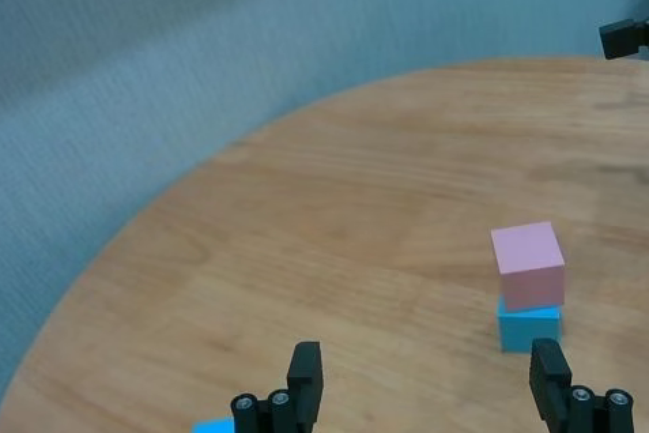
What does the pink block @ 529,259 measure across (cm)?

roughly 3.0 centimeters

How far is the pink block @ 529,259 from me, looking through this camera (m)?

roughly 0.250 meters

